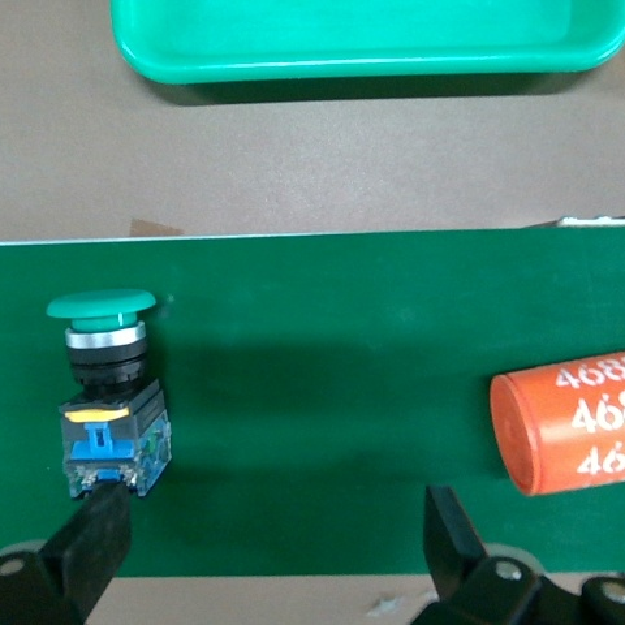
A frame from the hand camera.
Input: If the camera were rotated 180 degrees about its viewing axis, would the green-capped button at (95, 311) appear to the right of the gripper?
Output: Yes
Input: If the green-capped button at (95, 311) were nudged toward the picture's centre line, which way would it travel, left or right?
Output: Right
